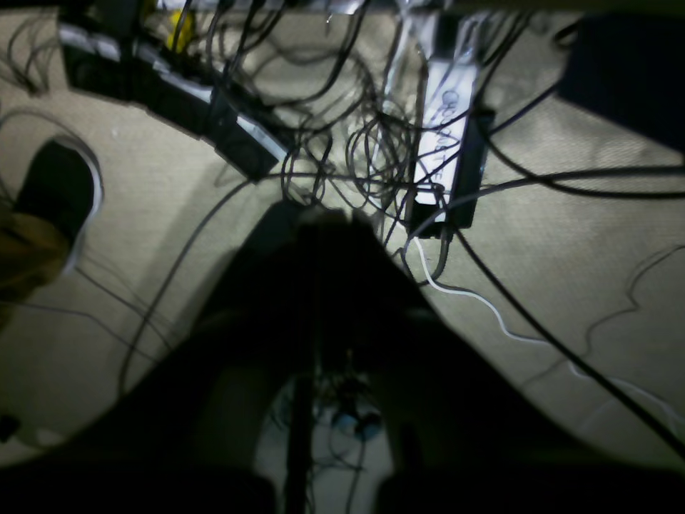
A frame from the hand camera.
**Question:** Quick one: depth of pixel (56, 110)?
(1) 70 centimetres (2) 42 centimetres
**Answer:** (1) 70 centimetres

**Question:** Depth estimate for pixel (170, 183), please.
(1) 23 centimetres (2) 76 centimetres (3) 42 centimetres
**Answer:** (2) 76 centimetres

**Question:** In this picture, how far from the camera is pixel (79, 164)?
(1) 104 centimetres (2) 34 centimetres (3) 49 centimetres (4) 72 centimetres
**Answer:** (4) 72 centimetres

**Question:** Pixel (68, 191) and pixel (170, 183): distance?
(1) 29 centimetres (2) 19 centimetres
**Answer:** (2) 19 centimetres

